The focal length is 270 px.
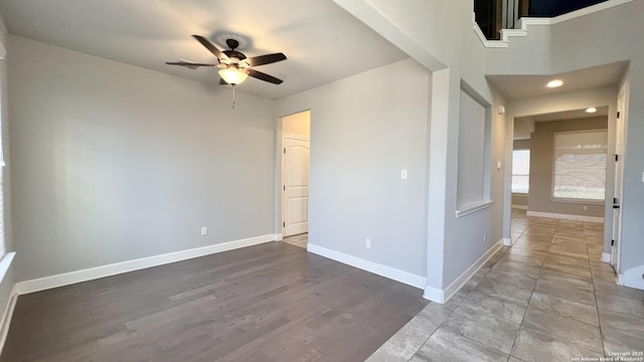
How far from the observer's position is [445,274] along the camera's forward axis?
9.18 ft

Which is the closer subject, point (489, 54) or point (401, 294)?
point (401, 294)

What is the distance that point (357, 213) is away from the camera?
150 inches

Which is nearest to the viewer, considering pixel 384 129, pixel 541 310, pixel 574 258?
pixel 541 310

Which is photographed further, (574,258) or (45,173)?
(574,258)

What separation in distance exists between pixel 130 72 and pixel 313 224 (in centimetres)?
325

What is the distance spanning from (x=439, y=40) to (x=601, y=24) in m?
2.38

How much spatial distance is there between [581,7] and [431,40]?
9.14 ft

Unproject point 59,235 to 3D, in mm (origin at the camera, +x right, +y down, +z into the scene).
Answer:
(-2944, 616, 3088)

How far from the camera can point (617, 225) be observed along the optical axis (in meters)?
3.50

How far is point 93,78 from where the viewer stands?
10.6 ft

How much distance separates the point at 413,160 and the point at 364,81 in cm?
128

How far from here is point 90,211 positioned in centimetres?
327

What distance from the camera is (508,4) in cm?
436

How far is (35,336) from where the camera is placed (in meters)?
2.15

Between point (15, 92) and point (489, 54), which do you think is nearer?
point (15, 92)

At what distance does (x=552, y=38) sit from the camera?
3.58 m

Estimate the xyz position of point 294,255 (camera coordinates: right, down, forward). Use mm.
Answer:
(-428, 1159, 4250)

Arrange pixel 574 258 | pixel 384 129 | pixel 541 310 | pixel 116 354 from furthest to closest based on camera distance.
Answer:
pixel 574 258, pixel 384 129, pixel 541 310, pixel 116 354

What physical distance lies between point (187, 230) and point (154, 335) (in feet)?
6.74

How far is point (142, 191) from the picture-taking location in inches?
144

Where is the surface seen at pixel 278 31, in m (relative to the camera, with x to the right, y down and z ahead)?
(-0.42, -1.42, 2.62)

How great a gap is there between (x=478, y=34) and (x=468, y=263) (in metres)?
2.87
